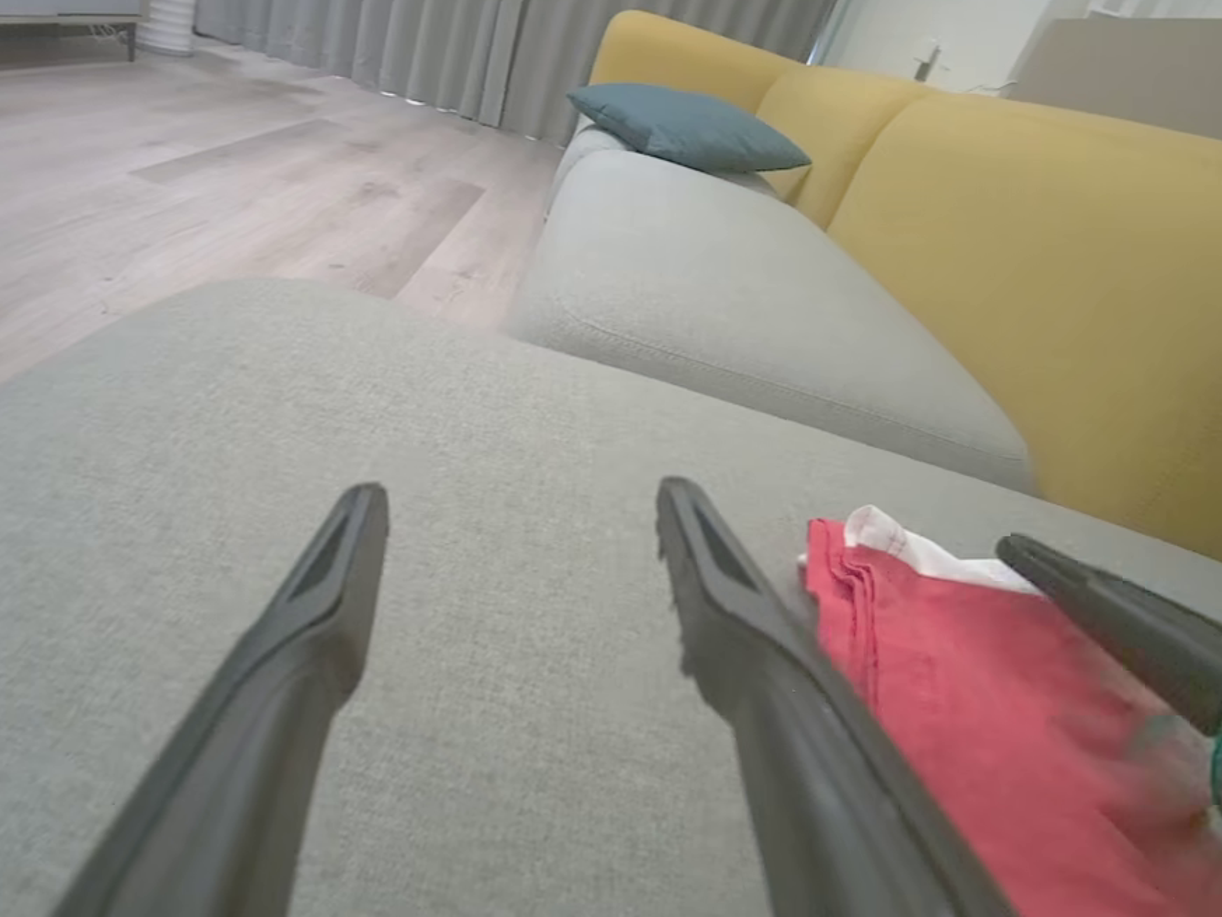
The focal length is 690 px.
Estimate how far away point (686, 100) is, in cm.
175.9
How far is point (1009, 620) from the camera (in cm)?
24.3
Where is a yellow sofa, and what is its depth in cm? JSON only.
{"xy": [1093, 259], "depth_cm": 75.2}
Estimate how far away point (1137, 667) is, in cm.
21.1
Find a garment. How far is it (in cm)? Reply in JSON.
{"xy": [965, 695], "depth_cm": 21.6}
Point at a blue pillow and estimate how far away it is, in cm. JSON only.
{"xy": [686, 126], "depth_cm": 159.8}
